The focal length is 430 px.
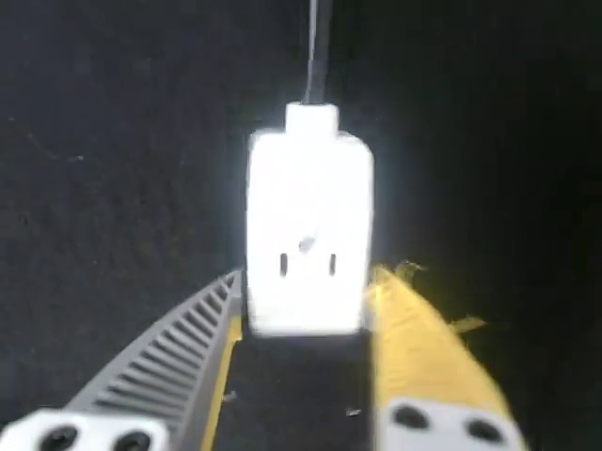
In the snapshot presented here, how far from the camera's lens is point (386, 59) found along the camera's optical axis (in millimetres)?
106

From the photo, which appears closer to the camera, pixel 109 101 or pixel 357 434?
pixel 109 101

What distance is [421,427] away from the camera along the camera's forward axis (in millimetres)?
77

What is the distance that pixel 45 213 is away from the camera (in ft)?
0.381

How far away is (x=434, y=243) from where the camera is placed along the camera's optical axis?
122mm

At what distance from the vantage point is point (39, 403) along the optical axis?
13.6 cm

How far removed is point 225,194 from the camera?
0.380 feet

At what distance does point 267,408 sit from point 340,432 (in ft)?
0.086

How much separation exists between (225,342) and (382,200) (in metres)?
0.056

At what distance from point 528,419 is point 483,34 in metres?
0.122

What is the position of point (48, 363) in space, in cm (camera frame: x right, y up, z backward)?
(-7.4, -4.3, -13.1)

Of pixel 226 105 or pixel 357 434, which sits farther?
pixel 357 434

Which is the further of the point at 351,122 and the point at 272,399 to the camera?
the point at 272,399

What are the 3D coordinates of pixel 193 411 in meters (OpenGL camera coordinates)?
(-0.019, -0.036, -0.083)

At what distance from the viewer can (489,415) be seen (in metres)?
0.077

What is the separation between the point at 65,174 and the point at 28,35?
1.35 inches

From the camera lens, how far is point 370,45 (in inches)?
4.14

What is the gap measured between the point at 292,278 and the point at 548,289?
7.8 centimetres

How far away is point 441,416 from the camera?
76mm

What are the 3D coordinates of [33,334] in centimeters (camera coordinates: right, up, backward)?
(-7.7, -3.4, -12.8)

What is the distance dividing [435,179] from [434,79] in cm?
2.6
